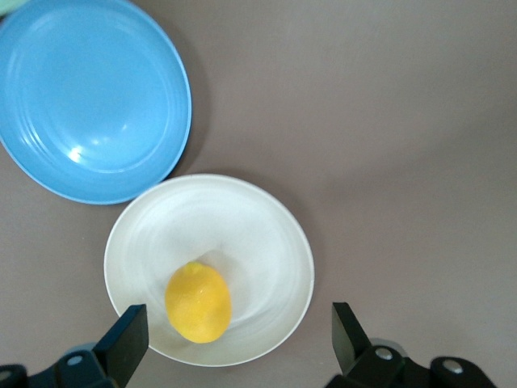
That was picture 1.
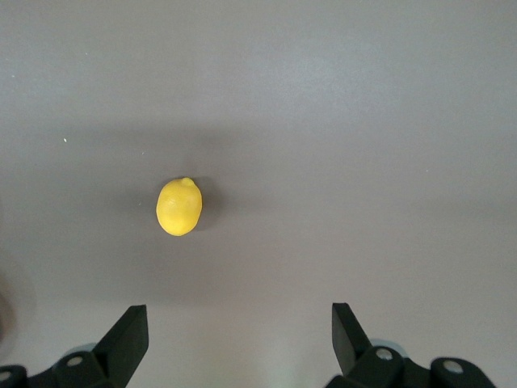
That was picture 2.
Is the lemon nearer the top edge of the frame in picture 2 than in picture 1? yes
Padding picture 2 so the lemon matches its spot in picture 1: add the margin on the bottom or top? top
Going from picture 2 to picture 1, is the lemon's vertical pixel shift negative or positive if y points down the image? positive
